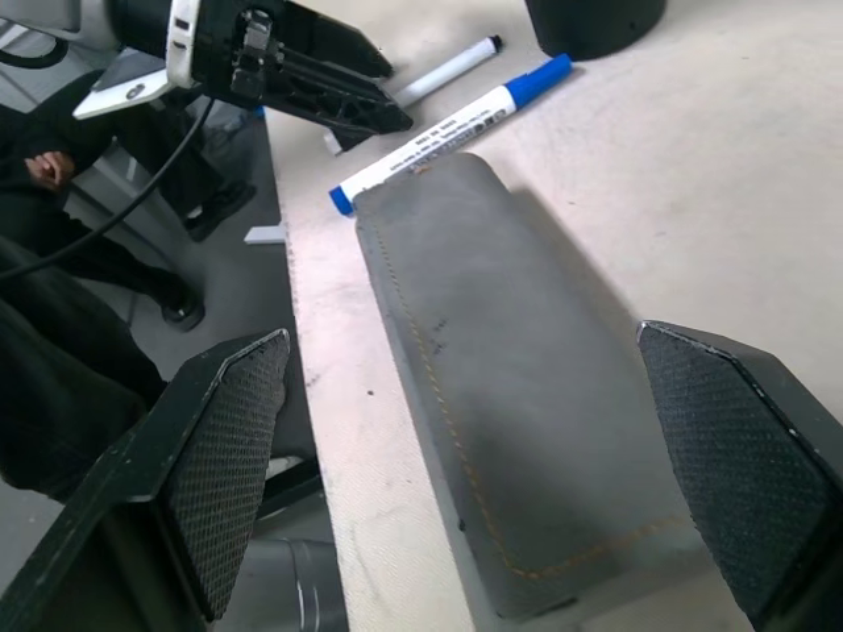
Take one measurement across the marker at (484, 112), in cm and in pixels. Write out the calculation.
Actual span ≈ 12.8 cm
Edge pixels: (335, 205), (569, 60)
Apparent span = √((569 - 335)² + (205 - 60)²) = 275 px
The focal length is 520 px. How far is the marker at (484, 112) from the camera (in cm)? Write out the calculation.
Depth = focal length × actual span / apparent span = 520 × 12.8 / 275 = 24.2 cm
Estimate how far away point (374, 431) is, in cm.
17.7
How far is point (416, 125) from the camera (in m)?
0.278
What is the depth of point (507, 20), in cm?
30.2
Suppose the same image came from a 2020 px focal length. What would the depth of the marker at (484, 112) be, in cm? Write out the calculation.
Depth = focal length × actual span / apparent span = 2020 × 12.8 / 275 = 94.0 cm
